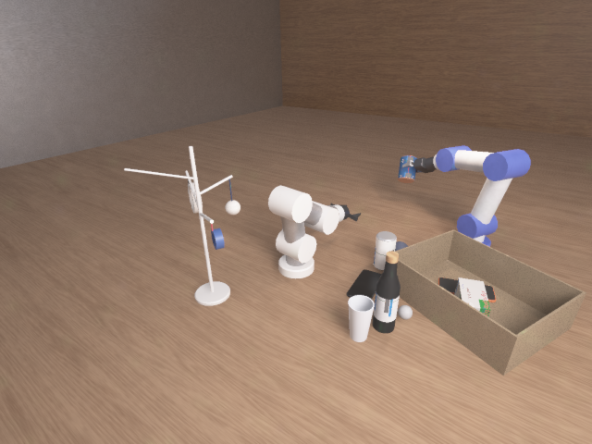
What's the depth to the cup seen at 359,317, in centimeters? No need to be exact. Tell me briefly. Around 87 cm.
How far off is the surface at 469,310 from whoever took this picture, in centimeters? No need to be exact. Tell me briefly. Estimated at 86 cm.
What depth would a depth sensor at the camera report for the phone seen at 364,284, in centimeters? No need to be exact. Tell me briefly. Approximately 112 cm.
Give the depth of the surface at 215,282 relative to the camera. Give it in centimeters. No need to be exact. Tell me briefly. It's about 114 cm away.
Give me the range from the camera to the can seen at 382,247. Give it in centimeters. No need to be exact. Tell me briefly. It's about 116 cm away.
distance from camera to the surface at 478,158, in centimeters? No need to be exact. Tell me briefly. The camera is 122 cm from the surface at 478,158.
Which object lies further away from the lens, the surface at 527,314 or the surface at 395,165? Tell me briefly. The surface at 395,165 is further away.
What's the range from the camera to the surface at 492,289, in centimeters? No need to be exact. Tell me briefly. The depth is 109 cm.
